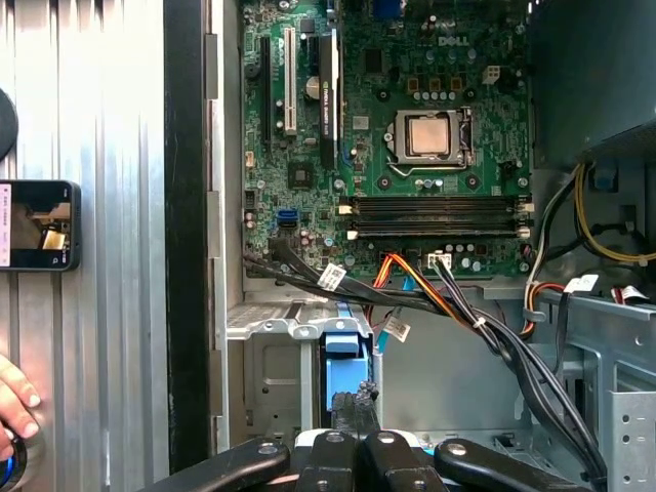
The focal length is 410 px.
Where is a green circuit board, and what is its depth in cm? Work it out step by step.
Pixel: (397, 67)
Endpoints: (244, 138), (528, 138)
Apparent span = 528 - 244 = 284 px
True span ≈ 24.3 cm
Depth = focal length · true span / apparent span = 410 · 24.3 / 284 = 35.1 cm
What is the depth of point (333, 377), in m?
0.204
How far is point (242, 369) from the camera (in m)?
0.348
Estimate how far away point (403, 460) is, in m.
0.102
